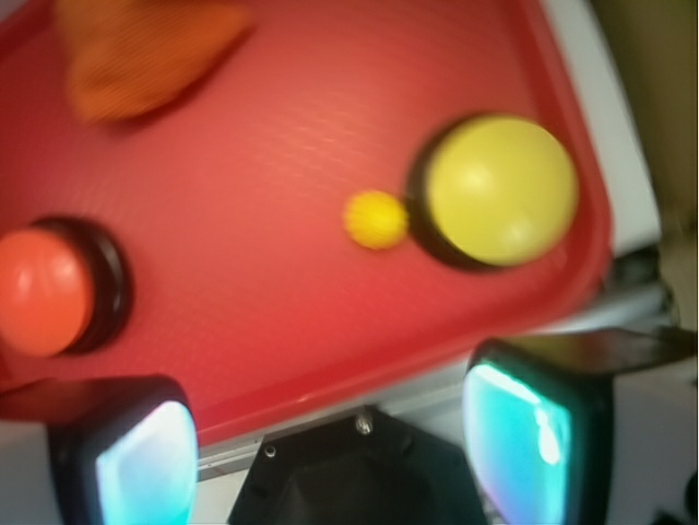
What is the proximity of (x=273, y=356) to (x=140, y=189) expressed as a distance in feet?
0.439

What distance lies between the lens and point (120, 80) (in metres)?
0.201

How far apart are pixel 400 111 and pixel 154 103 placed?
0.146 meters

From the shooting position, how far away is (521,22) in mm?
190

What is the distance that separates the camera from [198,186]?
0.219 metres

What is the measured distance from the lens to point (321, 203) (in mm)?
217

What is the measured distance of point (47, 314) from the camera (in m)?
0.198

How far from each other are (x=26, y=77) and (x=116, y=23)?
0.089m

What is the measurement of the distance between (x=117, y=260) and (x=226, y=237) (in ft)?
0.235

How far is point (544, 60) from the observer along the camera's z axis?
19.0cm

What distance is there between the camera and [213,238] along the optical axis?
223 mm

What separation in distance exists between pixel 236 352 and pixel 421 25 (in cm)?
22.7

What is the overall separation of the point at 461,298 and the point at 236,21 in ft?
0.699

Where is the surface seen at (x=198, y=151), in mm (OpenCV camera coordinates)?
(-82, -71, 217)

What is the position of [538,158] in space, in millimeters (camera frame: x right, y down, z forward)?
(103, -55, 175)

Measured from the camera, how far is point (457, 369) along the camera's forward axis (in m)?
0.214

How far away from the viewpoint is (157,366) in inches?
9.15

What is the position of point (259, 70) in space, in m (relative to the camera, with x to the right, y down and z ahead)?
(-0.043, -0.117, 0.210)
